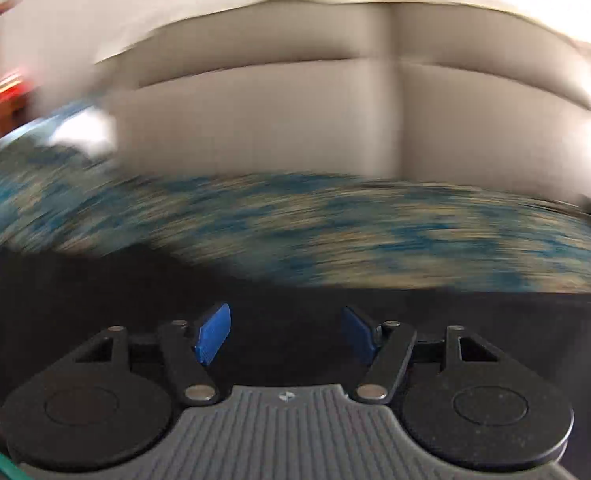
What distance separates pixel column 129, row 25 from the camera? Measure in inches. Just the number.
19.6
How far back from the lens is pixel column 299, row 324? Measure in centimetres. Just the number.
21.2
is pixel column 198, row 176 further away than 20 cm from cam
Yes.
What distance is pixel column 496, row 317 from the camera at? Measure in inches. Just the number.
7.9
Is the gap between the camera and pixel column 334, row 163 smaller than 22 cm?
No.
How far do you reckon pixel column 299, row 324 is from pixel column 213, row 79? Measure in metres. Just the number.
0.510
